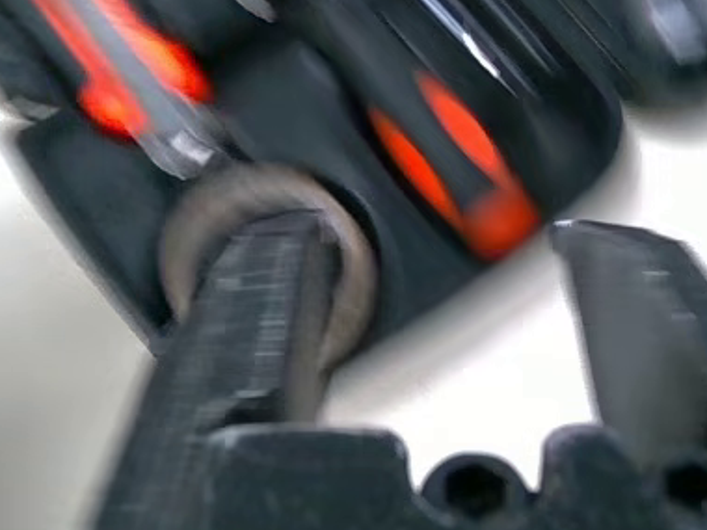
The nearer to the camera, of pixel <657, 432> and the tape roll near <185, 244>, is pixel <657, 432>.
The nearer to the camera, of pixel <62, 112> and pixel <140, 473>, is pixel <140, 473>.
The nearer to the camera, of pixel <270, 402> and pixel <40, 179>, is pixel <270, 402>.
